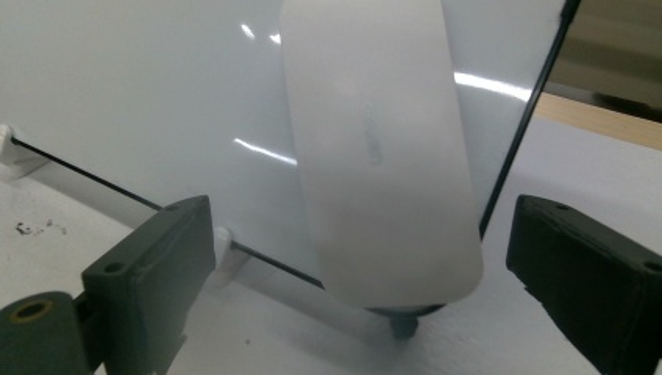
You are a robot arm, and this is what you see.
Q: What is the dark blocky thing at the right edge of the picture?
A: It is one of the gripper's fingers.
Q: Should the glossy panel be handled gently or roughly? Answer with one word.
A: Gently
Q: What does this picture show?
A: A close view from between two dark gripper fingers of a pale, rounded, elongated object in front of a glossy, dark-edged panel above a light surface.
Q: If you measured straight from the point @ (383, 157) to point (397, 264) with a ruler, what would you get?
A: 1.6in
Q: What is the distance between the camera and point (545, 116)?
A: 13.6in
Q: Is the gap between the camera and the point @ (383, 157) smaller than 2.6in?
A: No
